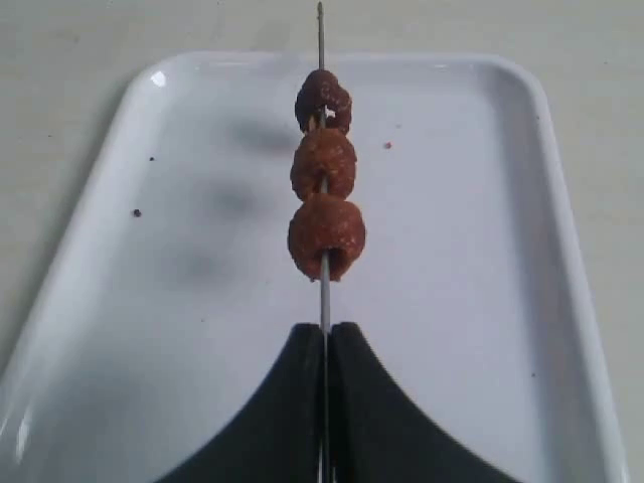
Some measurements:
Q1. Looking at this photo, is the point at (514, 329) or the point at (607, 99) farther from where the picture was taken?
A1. The point at (607, 99) is deeper.

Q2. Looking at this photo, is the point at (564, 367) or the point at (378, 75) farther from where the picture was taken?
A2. The point at (378, 75) is deeper.

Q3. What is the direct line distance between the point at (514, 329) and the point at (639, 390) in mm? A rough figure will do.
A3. That's roughly 41 mm.

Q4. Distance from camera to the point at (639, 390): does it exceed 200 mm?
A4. Nope

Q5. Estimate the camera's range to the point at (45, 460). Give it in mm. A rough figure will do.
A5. It's roughly 158 mm from the lens.

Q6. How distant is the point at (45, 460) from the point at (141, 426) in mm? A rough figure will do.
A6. It's about 31 mm.

